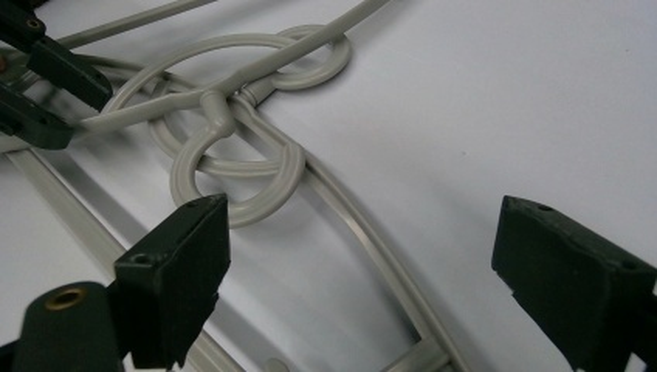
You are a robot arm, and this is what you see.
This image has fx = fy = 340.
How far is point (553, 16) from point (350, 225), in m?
~0.188 m

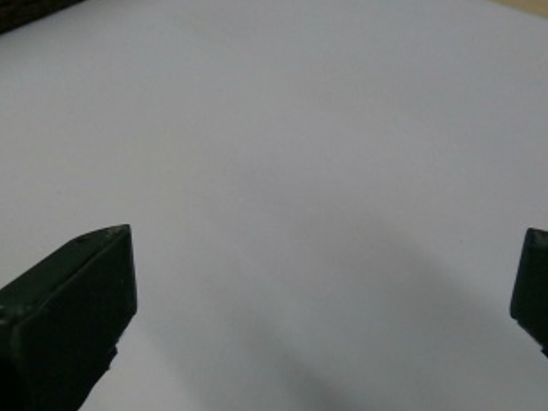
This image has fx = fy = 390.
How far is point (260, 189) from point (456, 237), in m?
~0.107 m

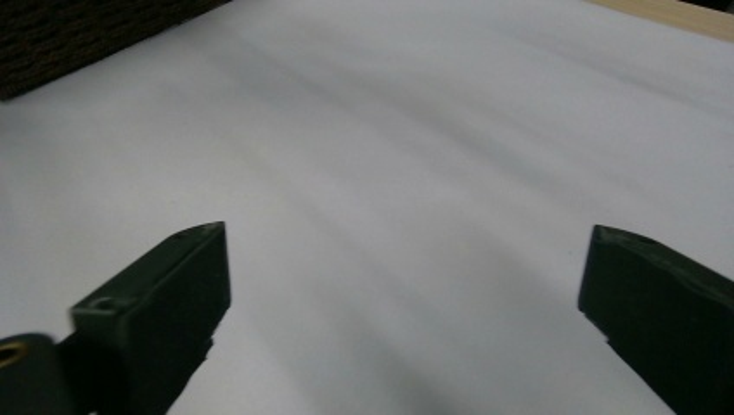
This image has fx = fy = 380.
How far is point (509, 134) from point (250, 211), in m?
~0.169 m

